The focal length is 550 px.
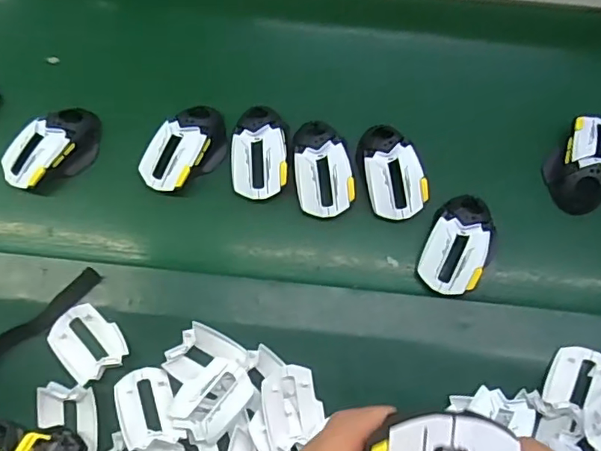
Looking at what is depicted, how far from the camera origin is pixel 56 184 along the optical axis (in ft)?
2.055

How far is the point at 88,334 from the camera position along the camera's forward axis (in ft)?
1.866

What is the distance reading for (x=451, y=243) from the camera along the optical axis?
0.580 metres

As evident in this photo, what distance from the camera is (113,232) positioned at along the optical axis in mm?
616

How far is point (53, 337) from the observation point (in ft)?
1.843

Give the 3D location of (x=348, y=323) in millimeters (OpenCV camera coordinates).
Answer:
(50, 102, 569)

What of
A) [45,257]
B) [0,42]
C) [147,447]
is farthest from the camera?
[0,42]

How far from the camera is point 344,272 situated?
602mm

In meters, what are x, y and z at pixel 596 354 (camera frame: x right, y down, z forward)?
(0.304, 0.132, 0.561)

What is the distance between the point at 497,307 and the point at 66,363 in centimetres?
45.4

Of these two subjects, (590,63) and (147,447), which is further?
(590,63)

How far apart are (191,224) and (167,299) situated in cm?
8.9

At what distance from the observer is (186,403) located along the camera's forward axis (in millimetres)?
536

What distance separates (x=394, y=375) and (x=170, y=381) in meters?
0.225

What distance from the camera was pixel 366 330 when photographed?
1.860 ft

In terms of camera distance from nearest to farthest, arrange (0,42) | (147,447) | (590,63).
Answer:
1. (147,447)
2. (590,63)
3. (0,42)

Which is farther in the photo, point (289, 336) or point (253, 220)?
point (253, 220)

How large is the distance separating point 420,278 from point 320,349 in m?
0.138

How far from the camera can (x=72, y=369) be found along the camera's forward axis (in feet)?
1.803

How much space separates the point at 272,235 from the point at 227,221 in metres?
0.053

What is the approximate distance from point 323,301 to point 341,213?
0.330 ft

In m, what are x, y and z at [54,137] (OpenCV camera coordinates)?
(-0.274, -0.098, 0.608)

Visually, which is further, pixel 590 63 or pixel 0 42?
pixel 0 42
